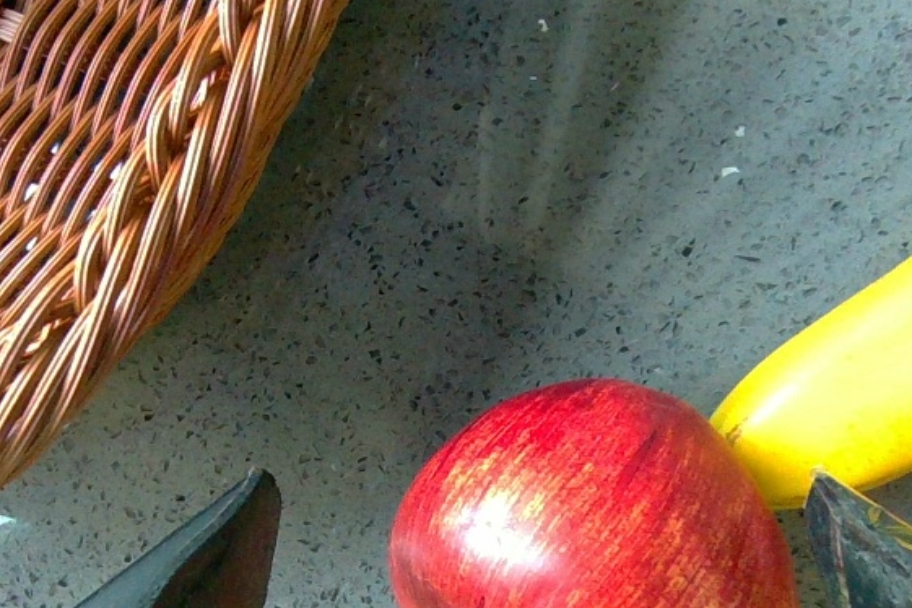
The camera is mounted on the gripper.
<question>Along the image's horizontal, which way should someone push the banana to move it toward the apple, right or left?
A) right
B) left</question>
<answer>B) left</answer>
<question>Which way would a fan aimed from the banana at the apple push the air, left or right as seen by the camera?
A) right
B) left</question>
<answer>B) left</answer>
